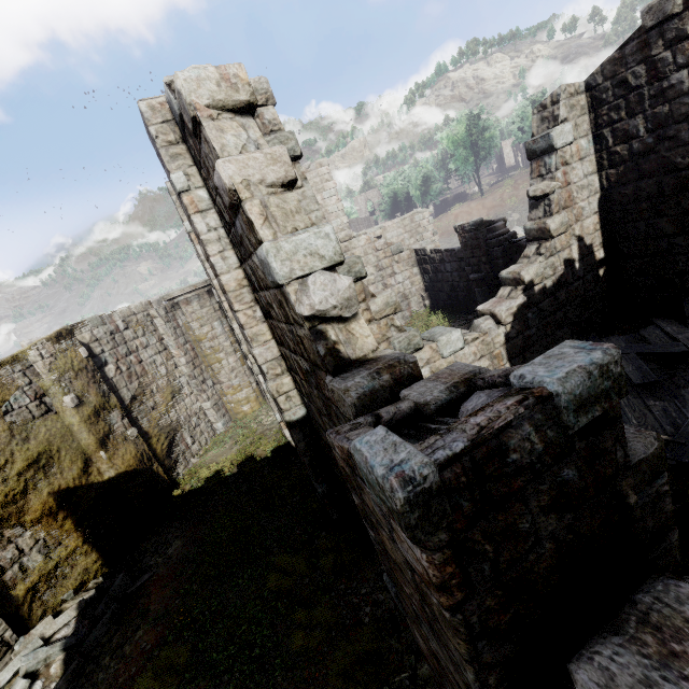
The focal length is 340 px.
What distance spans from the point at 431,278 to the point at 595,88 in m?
9.69

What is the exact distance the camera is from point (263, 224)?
140 inches

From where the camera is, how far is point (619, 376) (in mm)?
1708

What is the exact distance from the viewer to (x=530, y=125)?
52812 millimetres

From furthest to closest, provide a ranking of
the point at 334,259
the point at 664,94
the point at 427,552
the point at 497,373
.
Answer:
the point at 664,94 → the point at 334,259 → the point at 497,373 → the point at 427,552

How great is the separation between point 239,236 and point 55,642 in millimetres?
9153

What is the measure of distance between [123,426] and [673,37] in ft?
53.9

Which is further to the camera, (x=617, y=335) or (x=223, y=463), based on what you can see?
(x=223, y=463)

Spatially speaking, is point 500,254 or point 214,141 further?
point 500,254

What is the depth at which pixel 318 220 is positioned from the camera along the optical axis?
644 centimetres

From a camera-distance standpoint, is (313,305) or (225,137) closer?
(313,305)

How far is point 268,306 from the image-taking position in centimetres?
500

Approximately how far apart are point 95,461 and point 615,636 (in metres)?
11.8

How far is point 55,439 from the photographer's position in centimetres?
900

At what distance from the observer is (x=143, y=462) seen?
1096cm

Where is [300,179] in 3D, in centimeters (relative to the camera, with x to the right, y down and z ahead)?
(-79, -299, 624)

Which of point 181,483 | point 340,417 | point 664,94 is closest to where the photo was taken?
point 340,417

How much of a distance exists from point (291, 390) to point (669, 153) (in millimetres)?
9650

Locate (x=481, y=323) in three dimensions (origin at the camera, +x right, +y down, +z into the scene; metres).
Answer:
(3.28, -0.50, 8.23)

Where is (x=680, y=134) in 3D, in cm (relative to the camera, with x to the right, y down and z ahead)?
(713, -446, 730)

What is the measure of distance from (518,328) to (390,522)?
7.95 metres

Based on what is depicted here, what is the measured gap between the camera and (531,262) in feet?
28.7

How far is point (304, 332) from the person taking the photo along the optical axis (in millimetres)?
3619
